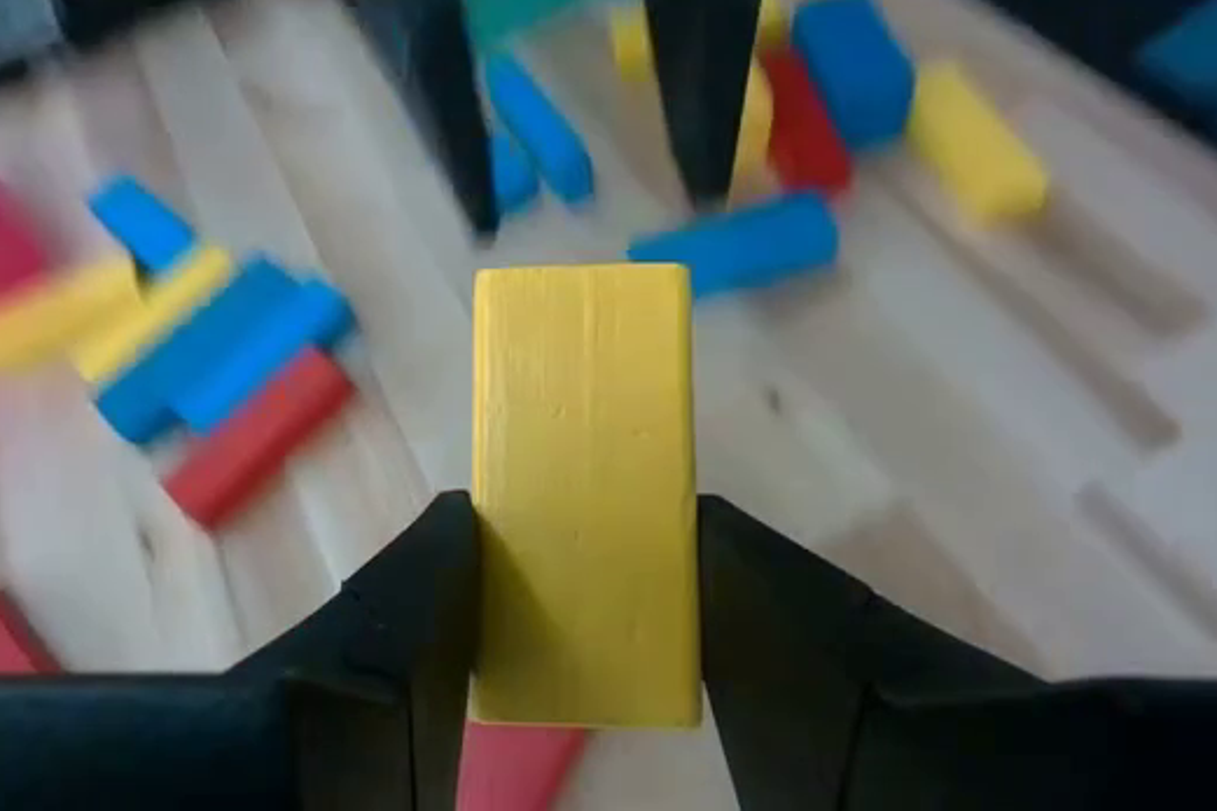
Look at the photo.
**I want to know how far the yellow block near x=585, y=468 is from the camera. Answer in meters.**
0.097 metres

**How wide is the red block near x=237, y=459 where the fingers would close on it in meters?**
0.025 metres

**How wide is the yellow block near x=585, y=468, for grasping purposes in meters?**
0.028 metres

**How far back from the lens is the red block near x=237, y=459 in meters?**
0.272 metres

